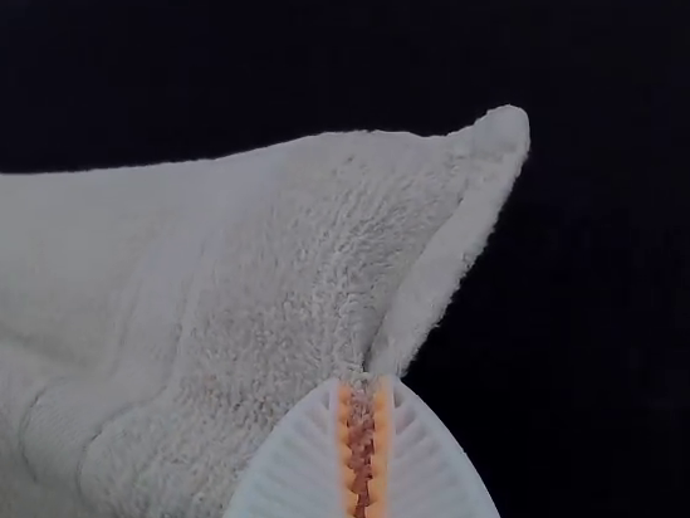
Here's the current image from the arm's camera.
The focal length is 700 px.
Operator: Assess if point (x=644, y=357) is at a larger distance from the camera than point (x=107, y=107).
a. Yes
b. No
Robot: b
Operator: Assess if point (x=518, y=73) is at a larger distance from the camera than point (x=280, y=40).
a. Yes
b. No
Robot: b
Operator: Assess if point (x=513, y=55) is at a larger distance from the camera than point (x=269, y=4).
a. Yes
b. No
Robot: b
Operator: Tell me how far into the scene point (x=211, y=15) sits, measured from the camera.
a. 64.0 cm
b. 35.6 cm
Robot: b
Operator: So how far is point (x=269, y=4) from point (x=107, y=107)?
a. 17.2 cm
b. 10.2 cm
Robot: b
